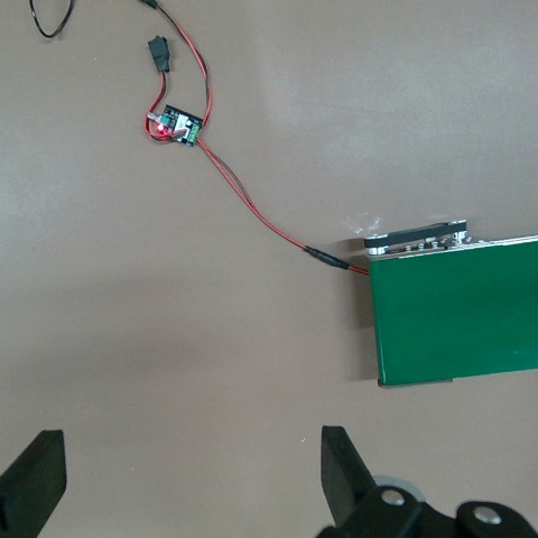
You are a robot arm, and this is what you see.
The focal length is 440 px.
You point straight at the small circuit board @ (x=176, y=127) after moving 0.047 m left and 0.208 m up.
The forward offset of the small circuit board @ (x=176, y=127) from the gripper's fingertips along the approach axis is 0.383 m.
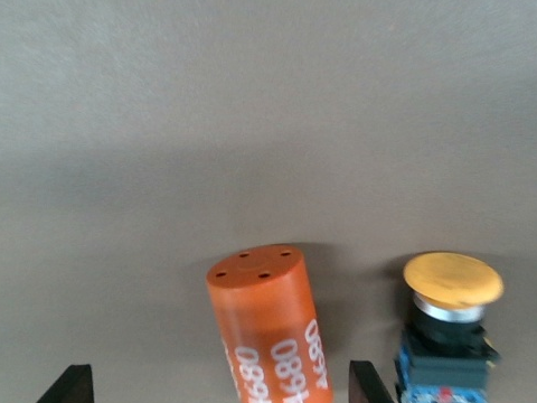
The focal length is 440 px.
You point straight at the yellow-orange button @ (x=449, y=338) after moving 0.096 m right and 0.004 m up.
The forward offset of the yellow-orange button @ (x=449, y=338) from the gripper's fingertips along the approach axis is 0.023 m.
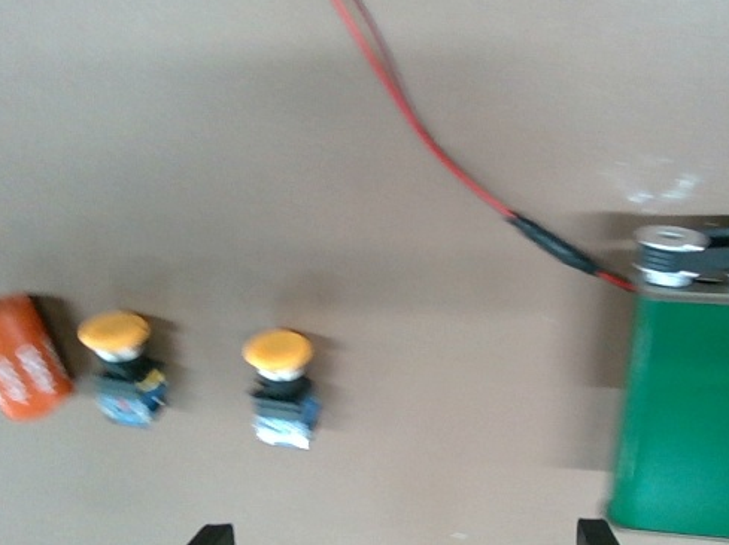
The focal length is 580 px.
The forward offset of the yellow-capped button @ (x=278, y=384) from the gripper's fingertips along the approach axis is 0.212 m.
